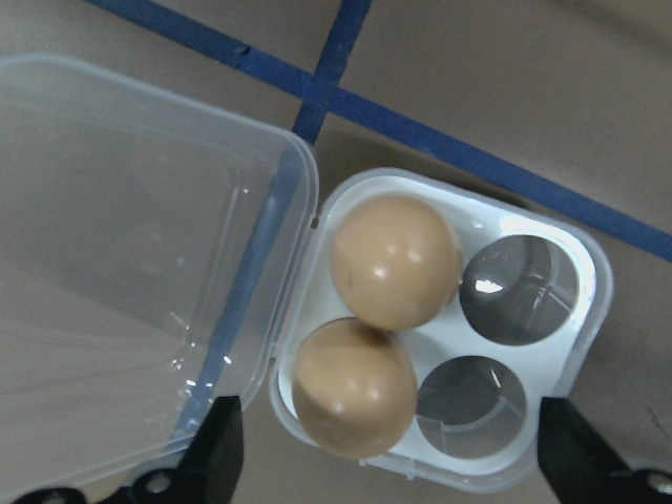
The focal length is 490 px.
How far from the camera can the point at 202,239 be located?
0.196 meters

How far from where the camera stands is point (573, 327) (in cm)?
16.8

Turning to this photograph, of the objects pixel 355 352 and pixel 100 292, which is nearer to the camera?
pixel 355 352

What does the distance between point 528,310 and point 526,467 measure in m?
0.057

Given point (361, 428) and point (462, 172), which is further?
point (462, 172)

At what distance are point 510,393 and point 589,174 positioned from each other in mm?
90

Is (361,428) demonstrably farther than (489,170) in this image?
No

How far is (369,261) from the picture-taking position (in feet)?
0.450

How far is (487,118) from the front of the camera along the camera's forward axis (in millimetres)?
186

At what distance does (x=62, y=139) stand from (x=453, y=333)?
16.6cm

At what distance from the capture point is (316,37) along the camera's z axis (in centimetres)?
18.1

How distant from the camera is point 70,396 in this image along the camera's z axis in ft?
0.687

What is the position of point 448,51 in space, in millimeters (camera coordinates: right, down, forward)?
(41, -75, 182)

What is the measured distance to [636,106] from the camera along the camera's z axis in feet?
0.606

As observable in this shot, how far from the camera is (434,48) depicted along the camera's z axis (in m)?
0.182

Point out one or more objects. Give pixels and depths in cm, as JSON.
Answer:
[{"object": "tray", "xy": [588, 316], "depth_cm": 16.7}]

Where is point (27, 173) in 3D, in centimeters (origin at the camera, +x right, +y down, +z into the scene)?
(-12.4, -3.1, 19.2)
